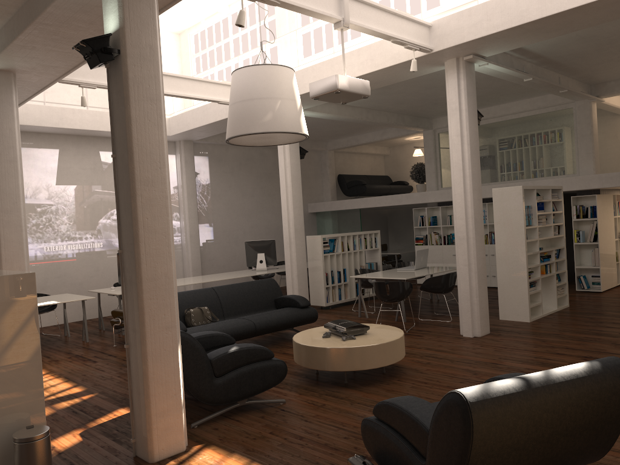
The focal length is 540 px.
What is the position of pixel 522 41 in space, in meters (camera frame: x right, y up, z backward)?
(3.51, 3.15, -8.85)

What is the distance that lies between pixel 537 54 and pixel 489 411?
374 inches

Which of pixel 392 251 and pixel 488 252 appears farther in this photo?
pixel 392 251

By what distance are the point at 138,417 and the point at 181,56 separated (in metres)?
13.8

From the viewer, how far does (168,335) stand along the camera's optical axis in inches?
210

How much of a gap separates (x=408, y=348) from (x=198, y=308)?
147 inches

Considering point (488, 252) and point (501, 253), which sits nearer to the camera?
point (501, 253)

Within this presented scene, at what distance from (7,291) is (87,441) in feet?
6.32

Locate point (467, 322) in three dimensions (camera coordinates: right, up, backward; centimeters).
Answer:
(284, -162, -967)

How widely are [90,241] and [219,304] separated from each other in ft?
21.0

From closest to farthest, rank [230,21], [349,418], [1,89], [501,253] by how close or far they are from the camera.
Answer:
[349,418], [1,89], [501,253], [230,21]

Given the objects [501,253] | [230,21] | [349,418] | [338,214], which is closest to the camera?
[349,418]

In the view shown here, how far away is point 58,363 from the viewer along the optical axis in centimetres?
962

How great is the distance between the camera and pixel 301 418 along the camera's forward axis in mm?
6141

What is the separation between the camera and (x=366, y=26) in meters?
7.85

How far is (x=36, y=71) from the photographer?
884 centimetres

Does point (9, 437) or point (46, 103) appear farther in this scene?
point (46, 103)

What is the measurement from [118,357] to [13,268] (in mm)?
2412

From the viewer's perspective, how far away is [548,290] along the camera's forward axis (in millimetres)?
11691

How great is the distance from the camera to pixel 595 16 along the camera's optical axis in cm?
788

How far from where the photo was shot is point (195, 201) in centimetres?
1662

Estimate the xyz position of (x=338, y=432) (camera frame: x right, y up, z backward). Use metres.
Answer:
(0.30, -2.11, -5.68)

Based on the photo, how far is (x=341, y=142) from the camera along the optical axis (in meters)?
20.2
